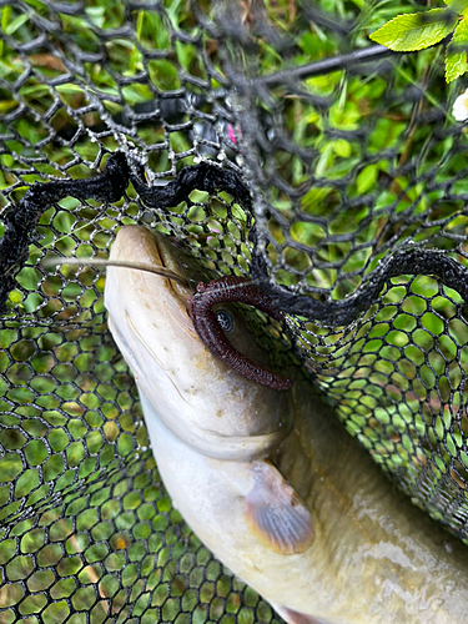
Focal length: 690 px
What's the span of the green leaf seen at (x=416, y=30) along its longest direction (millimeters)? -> I'd say 37 mm.
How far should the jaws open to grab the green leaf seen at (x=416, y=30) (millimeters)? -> About 16 mm, judging by the image.
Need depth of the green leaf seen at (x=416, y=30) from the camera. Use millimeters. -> That's 300 mm.
